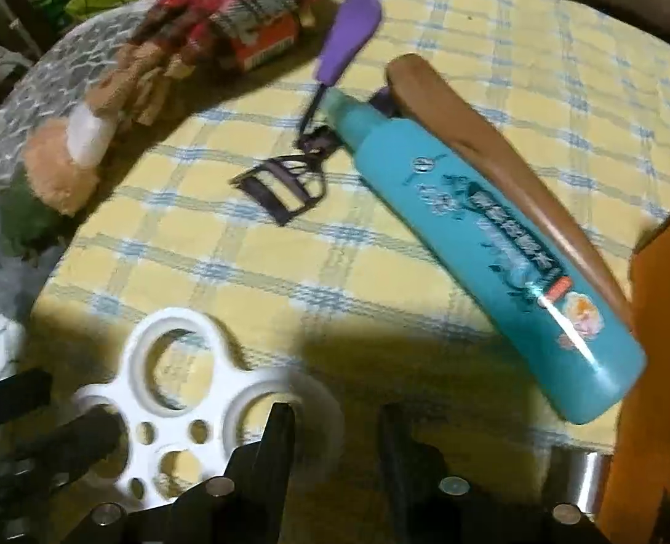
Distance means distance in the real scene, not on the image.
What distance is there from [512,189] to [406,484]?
4.35 inches

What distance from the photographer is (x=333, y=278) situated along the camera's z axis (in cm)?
14.2

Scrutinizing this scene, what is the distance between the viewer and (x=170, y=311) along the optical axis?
0.448 ft

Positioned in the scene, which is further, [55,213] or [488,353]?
[55,213]

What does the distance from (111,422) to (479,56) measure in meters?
0.265

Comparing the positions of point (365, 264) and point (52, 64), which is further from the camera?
point (52, 64)

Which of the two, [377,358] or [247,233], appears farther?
[247,233]

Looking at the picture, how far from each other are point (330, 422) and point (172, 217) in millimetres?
117

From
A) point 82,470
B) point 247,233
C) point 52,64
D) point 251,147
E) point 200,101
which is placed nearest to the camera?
point 82,470

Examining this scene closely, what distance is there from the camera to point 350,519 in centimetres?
10.7

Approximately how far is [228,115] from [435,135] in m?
0.111

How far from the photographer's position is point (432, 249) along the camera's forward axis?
14.2 centimetres

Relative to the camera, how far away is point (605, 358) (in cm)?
9.3

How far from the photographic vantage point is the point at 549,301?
0.340 feet

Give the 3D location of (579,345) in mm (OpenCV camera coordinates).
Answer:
(74, 20, 96)

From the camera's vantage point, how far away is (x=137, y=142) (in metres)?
0.186

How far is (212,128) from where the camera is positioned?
0.618 ft

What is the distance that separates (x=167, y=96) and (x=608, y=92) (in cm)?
25.6

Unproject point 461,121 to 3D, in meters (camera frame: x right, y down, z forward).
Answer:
(0.053, -0.066, 0.148)

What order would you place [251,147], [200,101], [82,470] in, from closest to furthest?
[82,470] < [251,147] < [200,101]

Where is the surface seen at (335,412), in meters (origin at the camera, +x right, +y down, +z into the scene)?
(0.000, 0.045, 0.118)

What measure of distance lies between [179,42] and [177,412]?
0.167 meters

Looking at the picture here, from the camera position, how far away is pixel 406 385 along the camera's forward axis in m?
0.123
